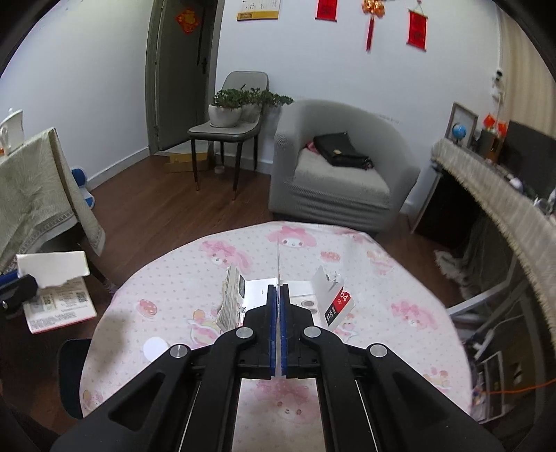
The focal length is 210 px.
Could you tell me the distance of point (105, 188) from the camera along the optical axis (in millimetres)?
1358

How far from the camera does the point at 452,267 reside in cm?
103.6

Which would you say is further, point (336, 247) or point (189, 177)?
point (189, 177)

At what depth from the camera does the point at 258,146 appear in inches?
62.02

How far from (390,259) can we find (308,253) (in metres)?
0.15

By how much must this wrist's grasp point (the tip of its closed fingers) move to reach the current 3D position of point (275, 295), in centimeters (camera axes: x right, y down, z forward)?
(-0.2, -0.4, -1.7)

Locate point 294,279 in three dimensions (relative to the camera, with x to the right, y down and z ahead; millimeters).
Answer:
(21, 58, 272)

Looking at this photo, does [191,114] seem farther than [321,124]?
Yes

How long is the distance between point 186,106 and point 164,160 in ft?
2.74

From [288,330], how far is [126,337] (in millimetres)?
208

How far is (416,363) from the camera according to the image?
0.18 meters

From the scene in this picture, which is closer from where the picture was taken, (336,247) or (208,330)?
(208,330)

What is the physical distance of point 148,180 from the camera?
4.882 feet

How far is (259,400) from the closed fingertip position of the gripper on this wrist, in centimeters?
12.1

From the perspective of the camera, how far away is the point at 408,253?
1135 millimetres

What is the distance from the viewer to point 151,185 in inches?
56.28

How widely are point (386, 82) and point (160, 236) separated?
167.8cm

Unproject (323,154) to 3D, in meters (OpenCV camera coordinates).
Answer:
(0.256, -0.447, 1.117)

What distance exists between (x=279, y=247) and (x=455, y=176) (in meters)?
1.24

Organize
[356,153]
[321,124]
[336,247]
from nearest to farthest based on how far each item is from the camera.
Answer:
[336,247]
[356,153]
[321,124]

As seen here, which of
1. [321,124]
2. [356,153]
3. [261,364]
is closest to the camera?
[261,364]

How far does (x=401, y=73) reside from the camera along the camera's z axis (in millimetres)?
914

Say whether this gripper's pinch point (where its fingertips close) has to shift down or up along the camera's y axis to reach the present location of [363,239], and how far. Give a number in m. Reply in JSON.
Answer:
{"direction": "up", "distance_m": 0.027}

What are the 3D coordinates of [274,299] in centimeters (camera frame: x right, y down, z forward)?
(-0.2, 3.4, 10.8)

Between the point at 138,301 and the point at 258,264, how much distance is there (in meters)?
0.17

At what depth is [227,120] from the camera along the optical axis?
116.8 centimetres

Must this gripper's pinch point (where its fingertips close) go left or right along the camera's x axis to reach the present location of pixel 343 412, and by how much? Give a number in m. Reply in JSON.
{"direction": "right", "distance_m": 0.016}
